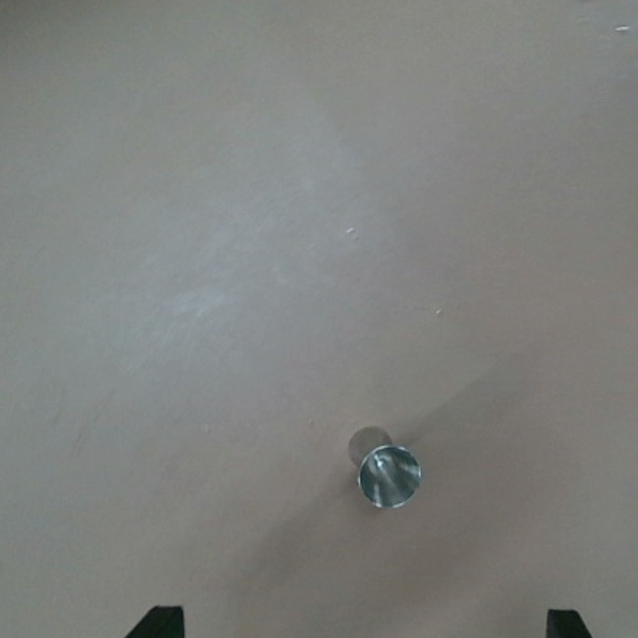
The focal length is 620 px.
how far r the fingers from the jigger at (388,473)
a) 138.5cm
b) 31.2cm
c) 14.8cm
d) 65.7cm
b) 31.2cm
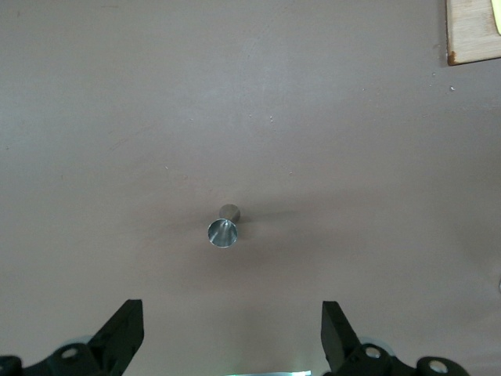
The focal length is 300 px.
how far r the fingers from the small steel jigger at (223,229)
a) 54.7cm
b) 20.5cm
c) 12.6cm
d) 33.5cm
d) 33.5cm
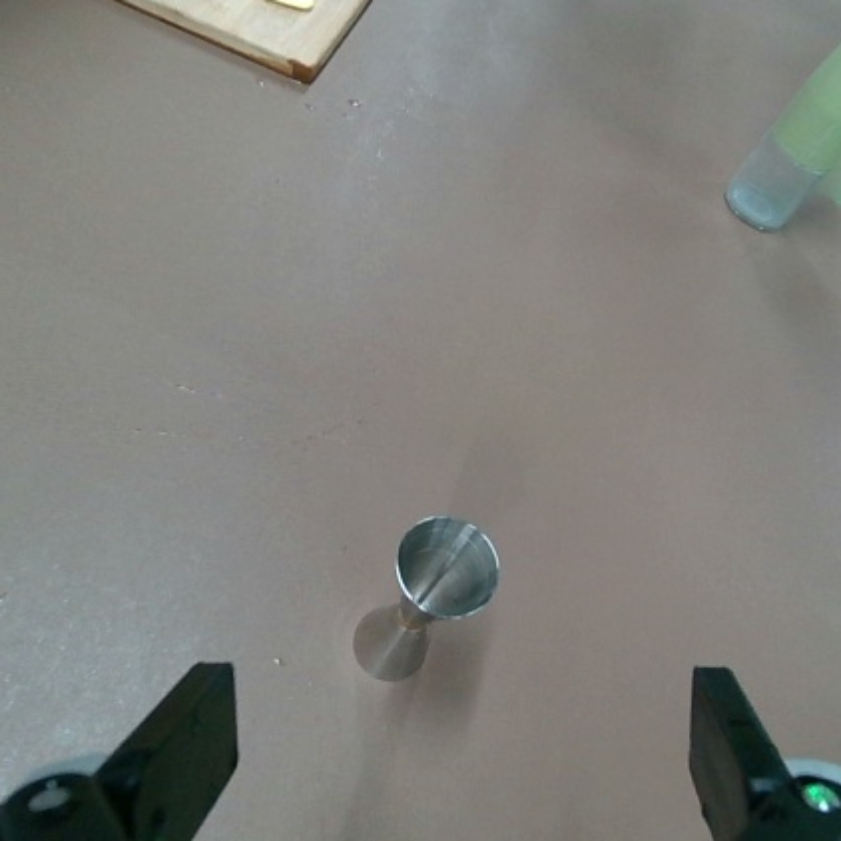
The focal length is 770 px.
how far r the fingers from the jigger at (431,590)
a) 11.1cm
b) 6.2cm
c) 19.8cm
c) 19.8cm
